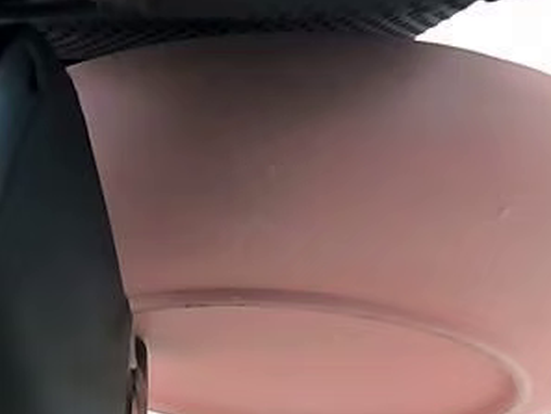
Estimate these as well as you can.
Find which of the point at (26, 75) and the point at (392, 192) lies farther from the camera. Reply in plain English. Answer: Between the point at (392, 192) and the point at (26, 75), the one that lies farther from the camera is the point at (392, 192).
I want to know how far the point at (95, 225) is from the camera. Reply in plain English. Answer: In this image, the depth of the point at (95, 225) is roughly 6.8 centimetres.
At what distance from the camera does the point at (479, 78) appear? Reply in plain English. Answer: The distance between the lens and the point at (479, 78) is 8.5 centimetres.
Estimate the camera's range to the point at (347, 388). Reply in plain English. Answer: From the viewpoint of this photo, the point at (347, 388) is 17.5 centimetres away.
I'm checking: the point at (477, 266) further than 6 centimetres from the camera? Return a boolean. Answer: True
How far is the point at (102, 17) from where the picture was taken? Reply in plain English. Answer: In camera coordinates, the point at (102, 17) has a depth of 6.3 centimetres.
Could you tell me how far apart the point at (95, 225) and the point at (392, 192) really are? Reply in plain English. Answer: The Euclidean distance from the point at (95, 225) to the point at (392, 192) measures 4.3 centimetres.
